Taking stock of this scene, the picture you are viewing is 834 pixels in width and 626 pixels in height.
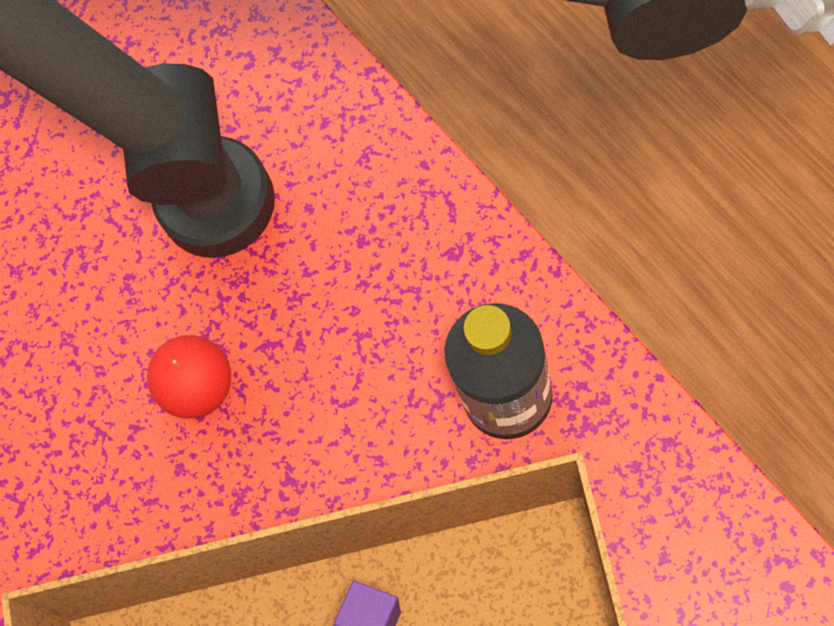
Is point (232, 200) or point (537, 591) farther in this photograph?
point (232, 200)

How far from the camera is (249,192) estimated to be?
117.1cm

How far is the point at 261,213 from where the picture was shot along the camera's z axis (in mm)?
1172

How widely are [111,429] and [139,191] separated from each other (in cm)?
19.9

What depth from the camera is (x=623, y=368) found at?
1.12 metres

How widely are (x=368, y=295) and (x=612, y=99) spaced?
866 millimetres

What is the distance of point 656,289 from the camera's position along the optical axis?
6.063ft

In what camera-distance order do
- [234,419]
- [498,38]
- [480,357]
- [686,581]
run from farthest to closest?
[498,38] → [234,419] → [686,581] → [480,357]

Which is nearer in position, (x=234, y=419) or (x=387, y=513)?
(x=387, y=513)

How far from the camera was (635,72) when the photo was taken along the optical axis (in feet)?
6.39

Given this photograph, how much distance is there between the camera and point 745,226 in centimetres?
185.9

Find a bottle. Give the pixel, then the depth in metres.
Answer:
(499,370), 0.992 metres

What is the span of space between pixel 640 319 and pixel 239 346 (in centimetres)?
78.8

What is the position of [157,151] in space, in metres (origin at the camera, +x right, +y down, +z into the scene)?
(-0.181, -0.113, 1.044)

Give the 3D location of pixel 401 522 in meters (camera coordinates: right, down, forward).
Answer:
(-0.010, 0.145, 1.041)

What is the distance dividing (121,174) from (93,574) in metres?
0.37

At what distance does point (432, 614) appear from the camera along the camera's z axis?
3.536 ft

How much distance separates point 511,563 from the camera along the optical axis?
1.08m
